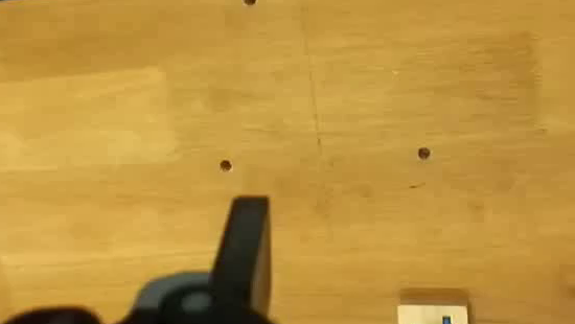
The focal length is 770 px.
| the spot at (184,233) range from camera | 25 inches. |
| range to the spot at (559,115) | 21 inches. |
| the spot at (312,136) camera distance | 23 inches. |
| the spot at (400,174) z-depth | 23 inches. |
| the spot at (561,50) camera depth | 20 inches. |
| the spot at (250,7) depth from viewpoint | 23 inches. |
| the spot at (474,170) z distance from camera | 22 inches. |
